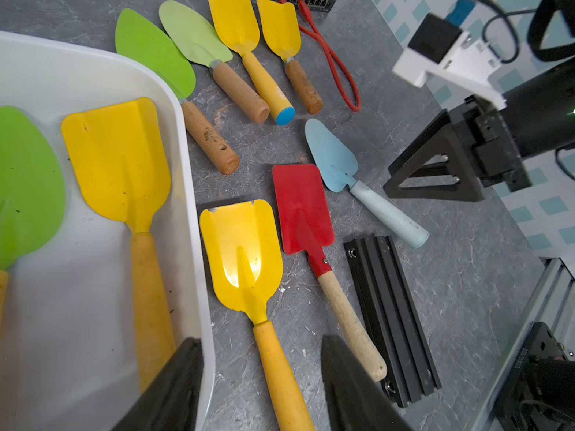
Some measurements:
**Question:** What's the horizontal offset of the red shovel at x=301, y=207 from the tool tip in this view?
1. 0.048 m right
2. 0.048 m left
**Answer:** 1.

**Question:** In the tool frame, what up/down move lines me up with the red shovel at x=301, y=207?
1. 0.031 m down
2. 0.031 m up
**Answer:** 1.

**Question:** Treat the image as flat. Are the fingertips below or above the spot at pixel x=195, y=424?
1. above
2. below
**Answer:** 1.

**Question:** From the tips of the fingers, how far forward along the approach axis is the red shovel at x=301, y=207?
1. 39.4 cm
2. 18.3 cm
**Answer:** 2.

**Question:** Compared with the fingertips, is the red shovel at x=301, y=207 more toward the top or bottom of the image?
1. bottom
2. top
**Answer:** 2.

